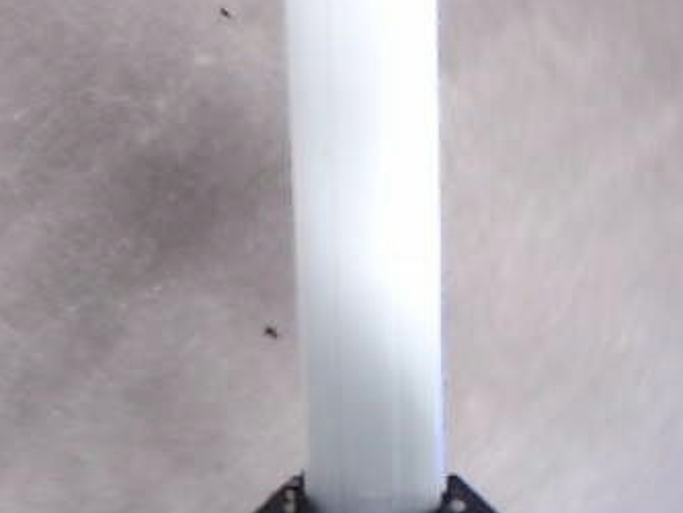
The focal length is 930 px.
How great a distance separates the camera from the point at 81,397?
1.067 ft

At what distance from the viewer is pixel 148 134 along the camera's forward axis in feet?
1.14

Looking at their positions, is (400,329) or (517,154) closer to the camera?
(400,329)

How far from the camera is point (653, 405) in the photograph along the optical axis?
1.011 feet

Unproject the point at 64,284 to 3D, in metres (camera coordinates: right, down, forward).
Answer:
(-0.098, 0.010, 0.335)

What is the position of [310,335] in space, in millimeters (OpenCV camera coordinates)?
(-4, 10, 114)

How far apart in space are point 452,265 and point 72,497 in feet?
0.50

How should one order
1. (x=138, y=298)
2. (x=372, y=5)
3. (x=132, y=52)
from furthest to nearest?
(x=132, y=52) > (x=138, y=298) > (x=372, y=5)

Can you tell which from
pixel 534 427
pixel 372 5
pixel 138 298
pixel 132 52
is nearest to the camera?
pixel 372 5

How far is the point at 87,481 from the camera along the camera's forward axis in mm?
318

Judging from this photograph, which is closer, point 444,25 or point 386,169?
point 386,169

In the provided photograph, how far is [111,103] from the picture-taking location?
350 mm

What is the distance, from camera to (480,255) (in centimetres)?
32.6

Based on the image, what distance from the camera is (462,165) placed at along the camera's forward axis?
1.096 ft

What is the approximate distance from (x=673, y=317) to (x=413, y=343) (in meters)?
0.23

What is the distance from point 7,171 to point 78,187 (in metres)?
0.03

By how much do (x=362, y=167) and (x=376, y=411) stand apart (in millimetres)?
29

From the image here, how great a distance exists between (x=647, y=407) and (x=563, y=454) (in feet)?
0.11

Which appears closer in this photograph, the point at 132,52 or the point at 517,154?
the point at 517,154

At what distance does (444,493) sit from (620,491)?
204mm

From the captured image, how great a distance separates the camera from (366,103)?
0.358 feet

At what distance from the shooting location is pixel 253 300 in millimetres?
328

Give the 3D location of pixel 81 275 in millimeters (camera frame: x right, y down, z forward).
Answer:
(-92, 7, 335)
